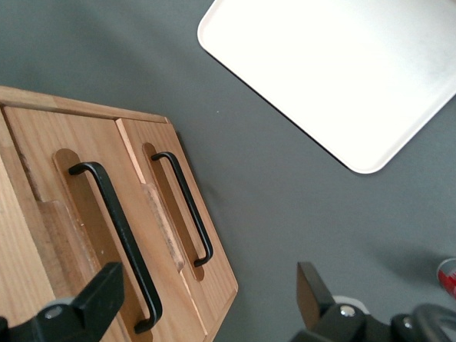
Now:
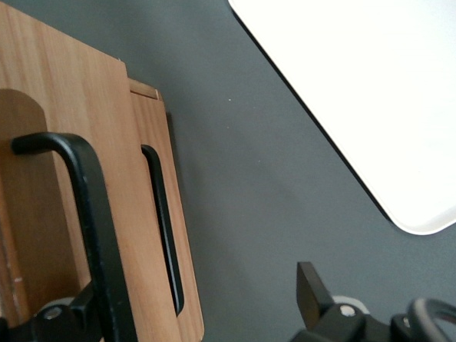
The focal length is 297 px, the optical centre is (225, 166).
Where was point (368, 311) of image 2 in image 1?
[352, 240]
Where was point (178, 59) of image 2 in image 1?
[176, 92]
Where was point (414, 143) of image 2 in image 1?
[352, 110]
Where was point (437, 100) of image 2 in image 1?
[359, 76]
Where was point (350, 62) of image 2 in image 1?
[293, 65]
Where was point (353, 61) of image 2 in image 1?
[295, 64]
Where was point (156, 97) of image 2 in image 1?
[166, 122]
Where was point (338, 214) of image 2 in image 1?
[312, 173]
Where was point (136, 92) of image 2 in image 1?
[152, 121]
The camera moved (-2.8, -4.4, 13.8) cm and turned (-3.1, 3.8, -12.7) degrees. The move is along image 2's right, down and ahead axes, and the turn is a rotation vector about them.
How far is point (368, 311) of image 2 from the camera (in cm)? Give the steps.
Same point in image 1: (352, 240)
Lens distortion: small
With the camera's turn undone = (352, 240) rotated by (3.1, -3.8, 12.7) degrees = (311, 245)
Parallax in y = 245 − 311 = -66 px
Pixels from centre = 245 − 166 = 79 px
Depth = (focal length × move down − pixels from centre × move ahead) ÷ parallax = (297 × (-4.4) − 79 × 13.8) ÷ (-66) = (-1306.8 − 1090.2) ÷ (-66) = -2397 ÷ (-66) = 36.3 cm
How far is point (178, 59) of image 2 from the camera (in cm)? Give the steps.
Same point in image 1: (176, 92)
Lens distortion: small
With the camera's turn undone = (176, 92) rotated by (3.1, -3.8, 12.7) degrees = (175, 62)
Parallax in x = 175 − 178 = -3 px, too small to triangulate
Depth ≈ 38.9 cm
